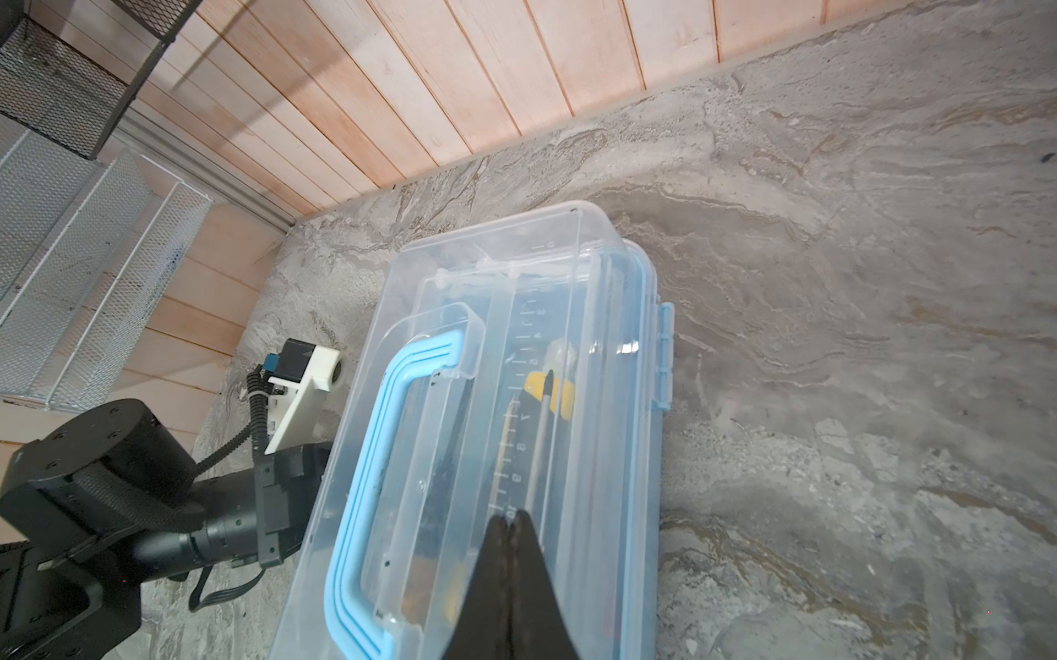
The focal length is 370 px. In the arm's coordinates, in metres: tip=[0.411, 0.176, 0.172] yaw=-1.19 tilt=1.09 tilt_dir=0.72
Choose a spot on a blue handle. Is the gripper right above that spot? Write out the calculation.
Blue handle: pixel (347, 612)
Where the gripper would land: (651, 541)
Error right in the image ≈ -0.059 m
Error up in the image ≈ -0.019 m
Image right, in the arm's axes = (cos(yaw), sin(yaw)) = (cos(-1.19), sin(-1.19)) = (0.372, -0.928)
Image up, in the arm's axes = (-sin(yaw), cos(yaw)) = (0.928, 0.372)
Move = error right * image right + error up * image up = -0.059 * (0.372, -0.928) + (-0.019) * (0.928, 0.372) = (-0.040, 0.048) m
Goal = tip + move = (0.411, 0.176) + (-0.040, 0.048) = (0.371, 0.224) m
Distance to move = sqrt((-0.040)^2 + 0.048^2) = 0.062 m
Lined up (within 0.02 m)? 0.062 >= 0.02, so no
